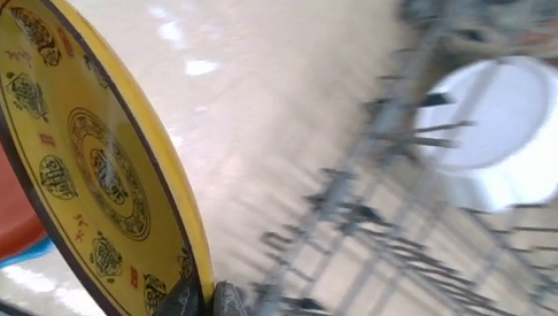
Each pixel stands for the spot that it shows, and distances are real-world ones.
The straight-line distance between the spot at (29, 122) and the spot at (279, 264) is 13.3 inches.
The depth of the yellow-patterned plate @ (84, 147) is 6.8 inches.
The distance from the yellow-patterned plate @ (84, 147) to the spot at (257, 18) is 11.7 inches.
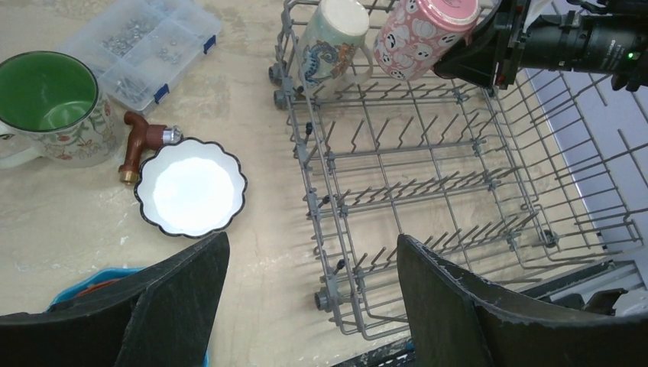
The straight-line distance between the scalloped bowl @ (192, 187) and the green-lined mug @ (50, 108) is 8.3 inches.
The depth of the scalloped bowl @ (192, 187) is 18.6 inches.
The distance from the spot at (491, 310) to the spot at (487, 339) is 0.2 inches.
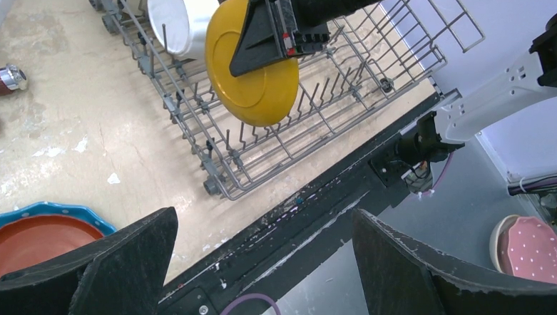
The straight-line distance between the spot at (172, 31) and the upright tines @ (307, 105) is 11.6 inches.
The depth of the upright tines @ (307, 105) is 25.3 inches.
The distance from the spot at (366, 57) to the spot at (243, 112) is 18.8 inches.
